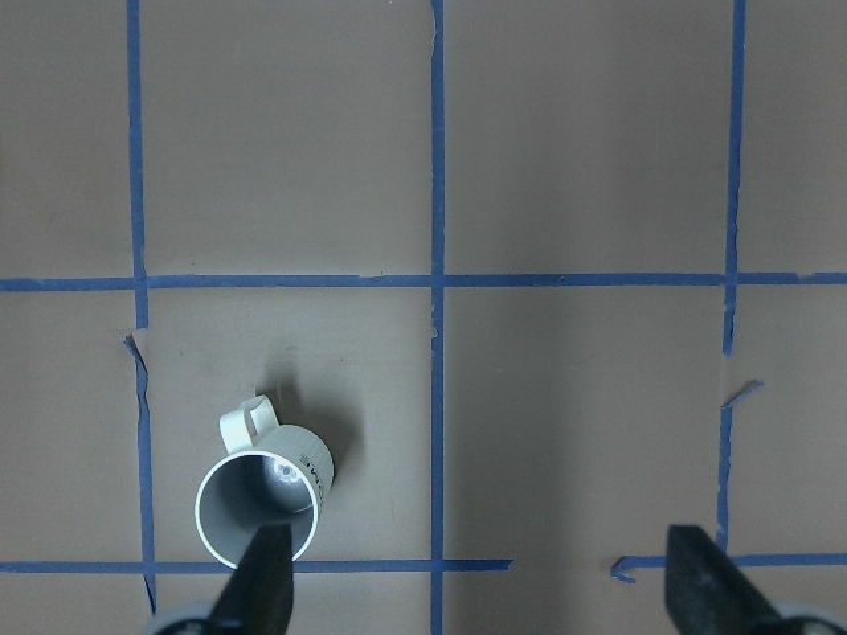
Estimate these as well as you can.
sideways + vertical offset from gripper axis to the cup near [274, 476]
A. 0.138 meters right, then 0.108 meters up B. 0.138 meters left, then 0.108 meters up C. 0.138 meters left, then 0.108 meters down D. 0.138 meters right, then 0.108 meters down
C. 0.138 meters left, then 0.108 meters down

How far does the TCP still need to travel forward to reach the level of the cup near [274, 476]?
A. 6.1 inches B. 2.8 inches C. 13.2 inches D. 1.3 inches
C. 13.2 inches

